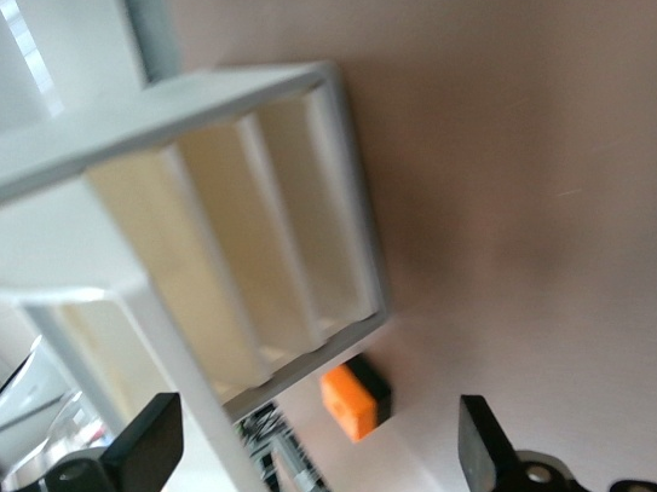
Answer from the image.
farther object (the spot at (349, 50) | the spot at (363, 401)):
the spot at (363, 401)
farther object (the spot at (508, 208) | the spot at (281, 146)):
the spot at (281, 146)
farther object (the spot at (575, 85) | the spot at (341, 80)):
the spot at (341, 80)
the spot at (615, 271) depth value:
25.4 centimeters
